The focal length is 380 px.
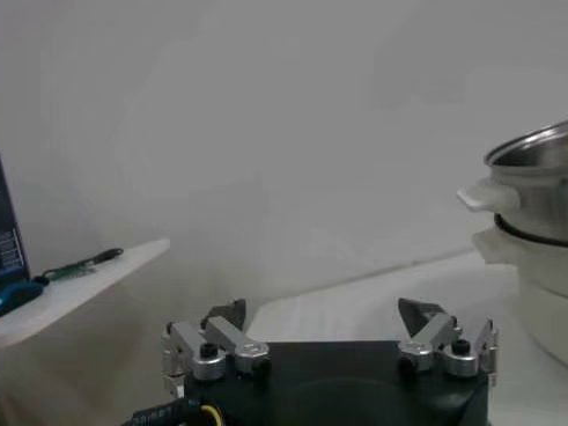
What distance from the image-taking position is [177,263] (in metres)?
0.878

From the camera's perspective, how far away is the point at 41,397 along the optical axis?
106.1 centimetres

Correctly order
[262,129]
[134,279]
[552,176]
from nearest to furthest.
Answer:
[552,176], [262,129], [134,279]

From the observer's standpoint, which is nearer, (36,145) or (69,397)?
(36,145)

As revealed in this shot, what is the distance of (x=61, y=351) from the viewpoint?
3.305 feet

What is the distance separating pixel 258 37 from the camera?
0.733m

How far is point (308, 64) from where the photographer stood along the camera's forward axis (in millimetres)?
724

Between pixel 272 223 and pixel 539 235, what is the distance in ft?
1.769

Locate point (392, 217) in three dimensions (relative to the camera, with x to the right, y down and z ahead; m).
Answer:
(0.218, 0.008, 0.756)

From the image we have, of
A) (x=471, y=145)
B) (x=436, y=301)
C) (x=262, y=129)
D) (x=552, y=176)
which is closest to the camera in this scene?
(x=552, y=176)

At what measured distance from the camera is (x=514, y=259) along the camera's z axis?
364 mm

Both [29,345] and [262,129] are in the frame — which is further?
[29,345]

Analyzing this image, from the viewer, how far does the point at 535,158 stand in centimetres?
46.4

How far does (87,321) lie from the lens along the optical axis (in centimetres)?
96.8

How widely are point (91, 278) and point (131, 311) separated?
38.4 centimetres

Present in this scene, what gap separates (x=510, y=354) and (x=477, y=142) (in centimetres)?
41.6

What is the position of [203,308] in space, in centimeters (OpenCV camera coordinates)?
(-18.7, 22.2, 89.2)

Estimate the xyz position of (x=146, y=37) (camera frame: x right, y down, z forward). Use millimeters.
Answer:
(-275, -350, 778)

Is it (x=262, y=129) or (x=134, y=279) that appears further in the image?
(x=134, y=279)

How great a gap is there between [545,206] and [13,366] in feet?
4.211

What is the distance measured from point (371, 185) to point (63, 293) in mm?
549

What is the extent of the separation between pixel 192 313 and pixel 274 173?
0.389 m

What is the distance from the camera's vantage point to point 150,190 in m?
0.850
